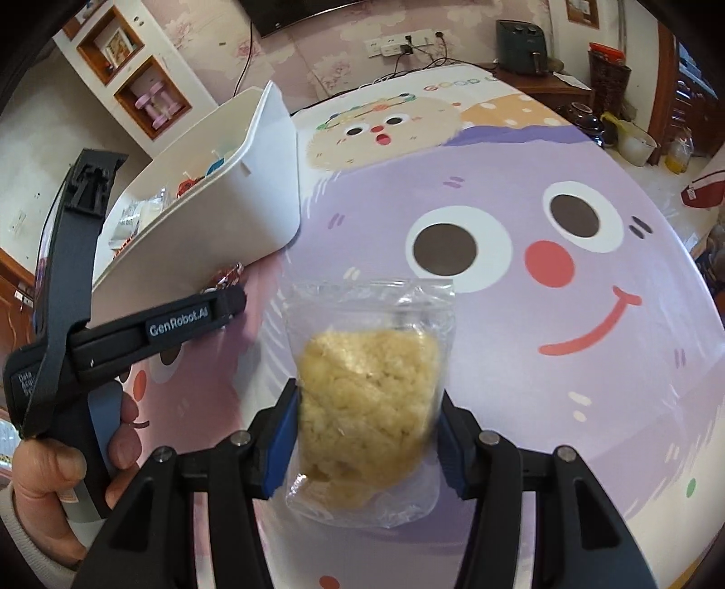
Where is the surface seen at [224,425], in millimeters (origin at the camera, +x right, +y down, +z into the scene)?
(-94, 77, 159)

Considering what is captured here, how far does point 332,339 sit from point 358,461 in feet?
0.165

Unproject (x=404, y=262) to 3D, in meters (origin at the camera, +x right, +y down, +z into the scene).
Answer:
(0.025, -0.031, 0.167)

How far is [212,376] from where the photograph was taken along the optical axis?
0.589 feet

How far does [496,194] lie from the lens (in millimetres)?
166

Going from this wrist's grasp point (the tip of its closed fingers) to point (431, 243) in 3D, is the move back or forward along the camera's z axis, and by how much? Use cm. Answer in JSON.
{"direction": "forward", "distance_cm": 3.7}

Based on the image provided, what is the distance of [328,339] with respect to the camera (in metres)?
0.110

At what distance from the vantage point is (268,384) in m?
0.162

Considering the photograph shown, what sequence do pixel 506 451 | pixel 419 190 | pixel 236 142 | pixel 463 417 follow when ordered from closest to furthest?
pixel 506 451 → pixel 463 417 → pixel 419 190 → pixel 236 142

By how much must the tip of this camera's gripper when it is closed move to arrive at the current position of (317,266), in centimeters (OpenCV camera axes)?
(-3.3, -6.8, 5.8)

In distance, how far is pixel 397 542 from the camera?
102 millimetres

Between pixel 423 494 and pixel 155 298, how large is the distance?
0.262 meters

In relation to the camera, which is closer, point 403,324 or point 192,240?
point 403,324

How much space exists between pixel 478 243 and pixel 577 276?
66 millimetres

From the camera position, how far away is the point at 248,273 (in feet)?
0.684

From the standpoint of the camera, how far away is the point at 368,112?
27.1 cm

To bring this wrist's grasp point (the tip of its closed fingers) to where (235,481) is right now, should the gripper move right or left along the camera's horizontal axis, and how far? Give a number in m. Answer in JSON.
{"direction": "left", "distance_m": 0.035}

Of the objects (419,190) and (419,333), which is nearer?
(419,333)

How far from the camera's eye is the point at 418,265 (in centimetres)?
16.2

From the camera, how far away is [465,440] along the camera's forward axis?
0.078 m

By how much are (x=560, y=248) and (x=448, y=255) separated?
2.88 inches

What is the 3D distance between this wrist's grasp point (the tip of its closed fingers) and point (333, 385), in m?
0.031

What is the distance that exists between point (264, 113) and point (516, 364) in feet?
0.810

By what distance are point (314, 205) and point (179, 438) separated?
222 millimetres

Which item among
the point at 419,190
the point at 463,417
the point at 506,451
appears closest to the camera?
the point at 506,451

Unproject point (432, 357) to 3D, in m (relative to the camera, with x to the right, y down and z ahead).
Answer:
(0.026, 0.018, 0.104)

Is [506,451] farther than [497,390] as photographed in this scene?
No
